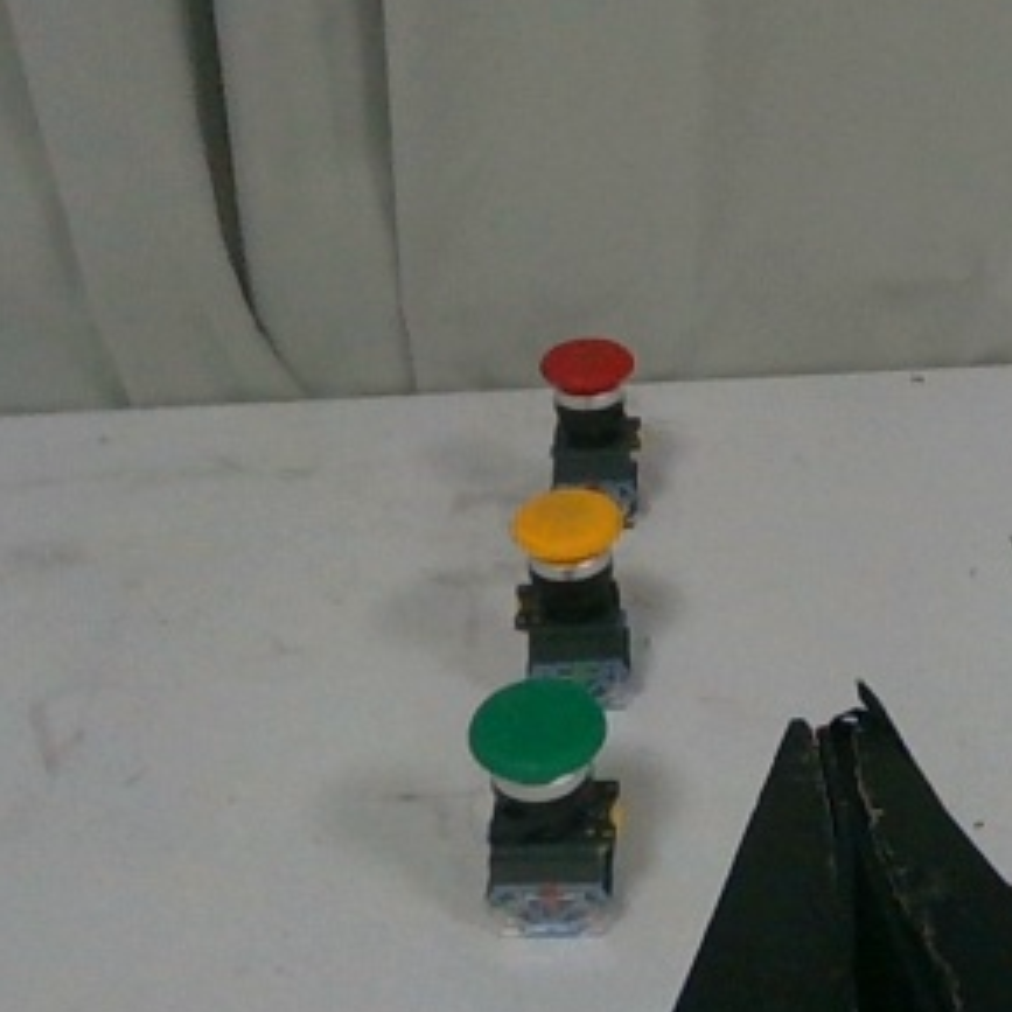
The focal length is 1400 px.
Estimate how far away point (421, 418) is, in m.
0.67
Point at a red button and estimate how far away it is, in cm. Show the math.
Pixel: (586, 365)
Endpoints: (541, 367), (632, 367)
Span in pixels = 632 − 541 = 91 px
Physical span ≈ 3.6 cm
Depth = focal length × physical span / span in pixels = 1400 × 3.6 / 91 = 55.4 cm
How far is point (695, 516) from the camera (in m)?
0.59
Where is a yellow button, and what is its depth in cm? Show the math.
Pixel: (572, 523)
Endpoints: (513, 527), (621, 527)
Span in pixels = 621 − 513 = 108 px
Physical span ≈ 3.7 cm
Depth = focal length × physical span / span in pixels = 1400 × 3.7 / 108 = 48.0 cm
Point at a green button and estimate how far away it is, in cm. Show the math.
Pixel: (541, 730)
Endpoints: (470, 731), (604, 731)
Span in pixels = 604 − 470 = 134 px
Physical span ≈ 3.7 cm
Depth = focal length × physical span / span in pixels = 1400 × 3.7 / 134 = 38.7 cm
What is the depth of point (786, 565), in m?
0.56
